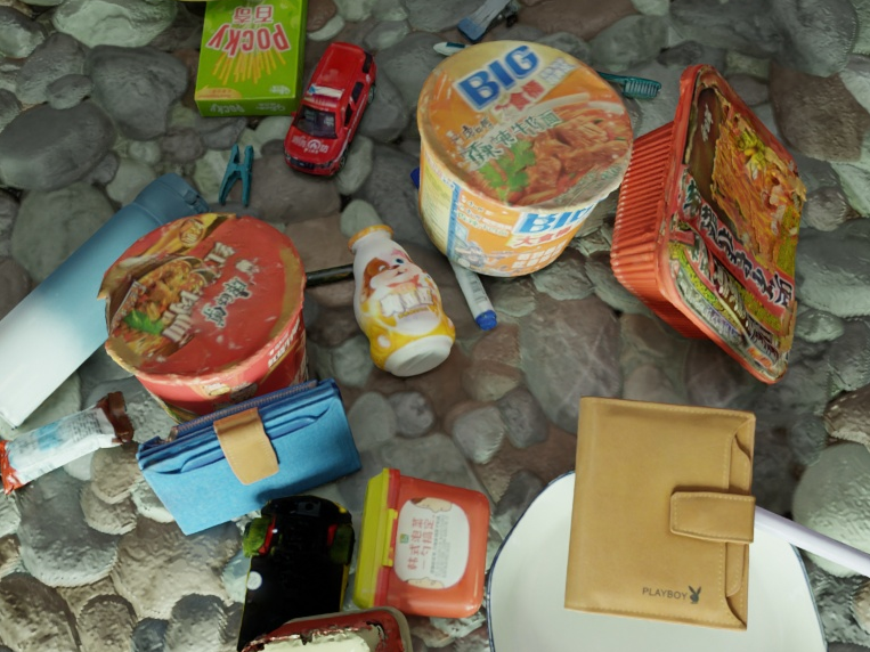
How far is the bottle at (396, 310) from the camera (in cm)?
75.5
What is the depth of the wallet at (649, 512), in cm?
63.3
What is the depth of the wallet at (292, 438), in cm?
68.7
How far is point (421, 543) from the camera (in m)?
0.628
